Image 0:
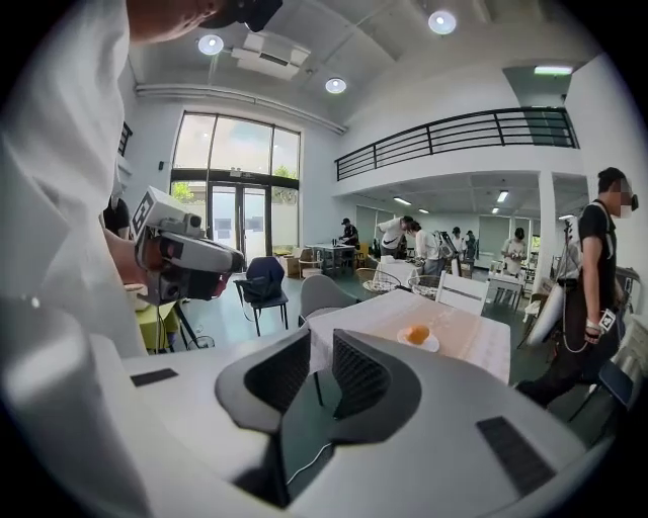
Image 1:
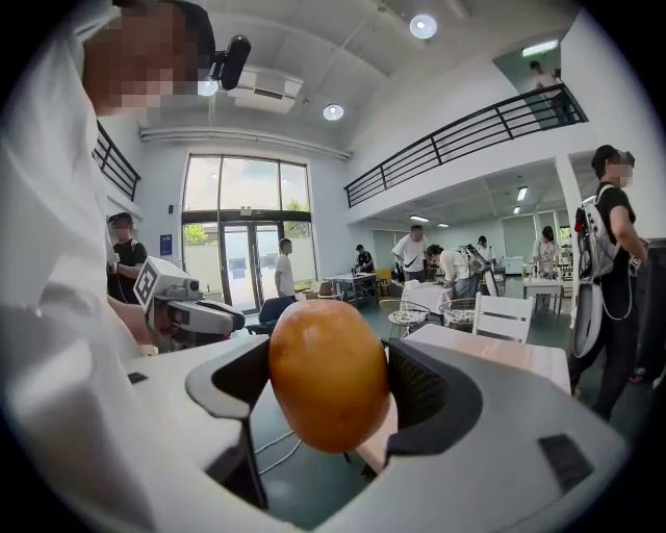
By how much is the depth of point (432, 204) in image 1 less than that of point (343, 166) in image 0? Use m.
0.97
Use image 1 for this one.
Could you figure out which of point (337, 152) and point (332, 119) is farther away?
point (337, 152)
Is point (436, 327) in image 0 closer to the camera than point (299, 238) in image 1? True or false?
True.
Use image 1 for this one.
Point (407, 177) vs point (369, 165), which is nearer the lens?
point (407, 177)
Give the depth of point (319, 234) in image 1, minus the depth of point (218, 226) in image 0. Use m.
1.21
